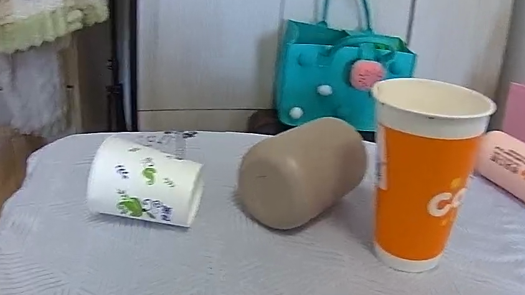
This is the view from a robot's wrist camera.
**Question:** Between the pink cup at (524, 168) and the tan cup at (302, 172), which would max() with key set to pixel x return, the pink cup at (524, 168) or the tan cup at (302, 172)?
**Answer:** the pink cup

**Question:** Would a rightward swipe starting at the tan cup at (302, 172), as seen by the camera, head toward the orange paper cup at (426, 180)?
**Answer:** yes

**Question:** A robot reported the orange paper cup at (426, 180) as the more distant object compared with the pink cup at (524, 168). Was that report accurate?
**Answer:** no

**Question:** To grab the orange paper cup at (426, 180), should the gripper move toward the left or right side of the image?
**Answer:** right

